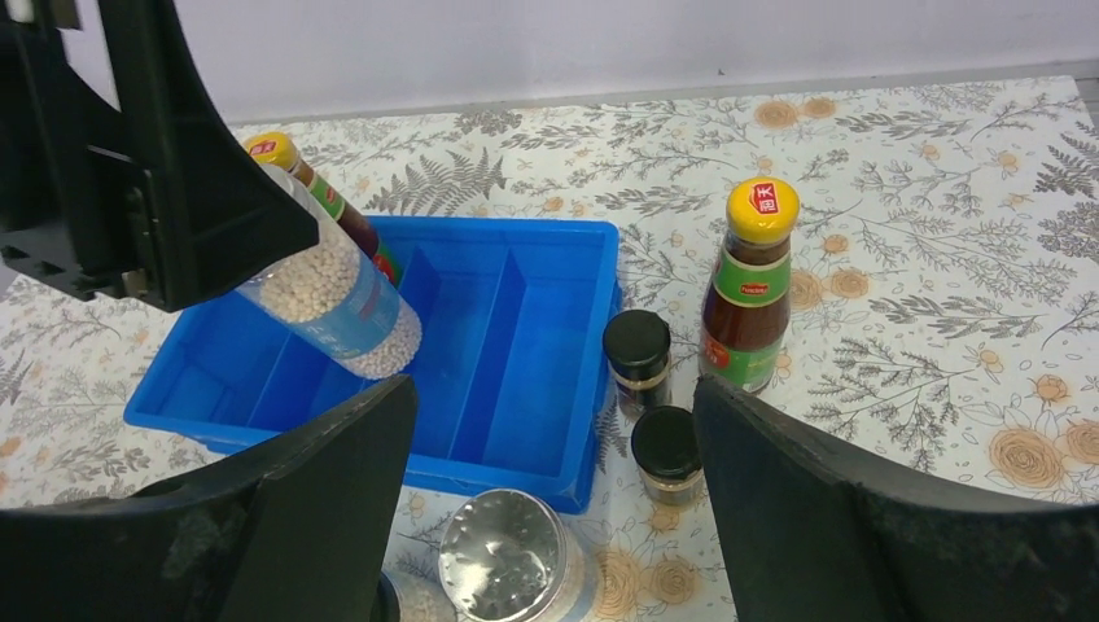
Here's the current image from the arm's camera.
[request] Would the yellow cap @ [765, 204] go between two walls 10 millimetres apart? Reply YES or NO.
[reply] NO
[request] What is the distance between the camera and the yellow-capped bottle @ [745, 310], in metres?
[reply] 0.312 metres
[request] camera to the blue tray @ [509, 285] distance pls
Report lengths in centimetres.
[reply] 45.8 centimetres
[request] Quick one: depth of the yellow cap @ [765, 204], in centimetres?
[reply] 26.4 centimetres
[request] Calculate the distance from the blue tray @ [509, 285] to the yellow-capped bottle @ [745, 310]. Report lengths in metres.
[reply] 0.206 metres
